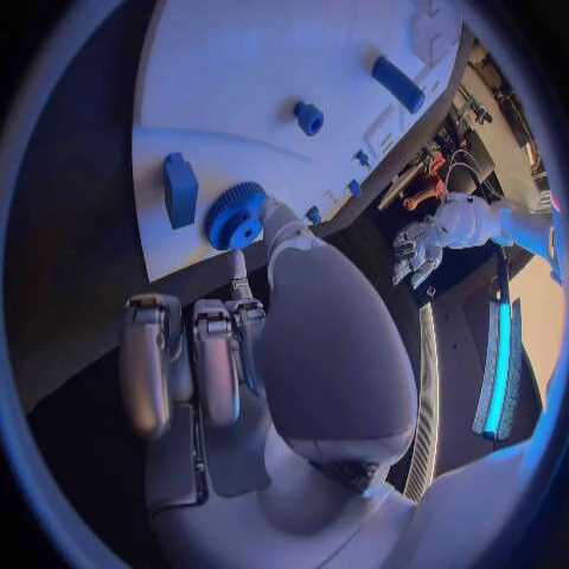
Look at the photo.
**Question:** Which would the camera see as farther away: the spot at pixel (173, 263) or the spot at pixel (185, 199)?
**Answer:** the spot at pixel (173, 263)

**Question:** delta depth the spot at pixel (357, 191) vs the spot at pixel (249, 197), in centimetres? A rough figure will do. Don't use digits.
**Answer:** fifteen centimetres

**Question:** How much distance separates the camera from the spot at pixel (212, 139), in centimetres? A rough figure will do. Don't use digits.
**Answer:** seven centimetres

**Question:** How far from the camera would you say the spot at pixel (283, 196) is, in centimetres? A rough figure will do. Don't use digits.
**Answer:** seventeen centimetres

